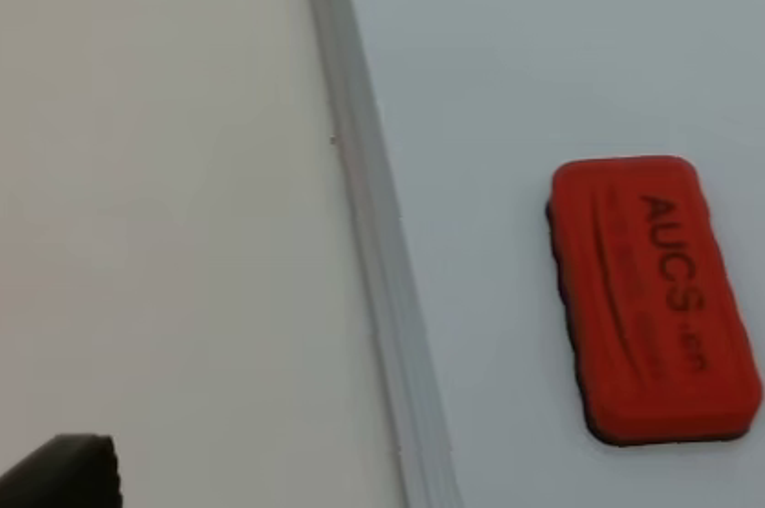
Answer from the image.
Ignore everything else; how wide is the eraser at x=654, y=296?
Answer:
around 6.0 centimeters
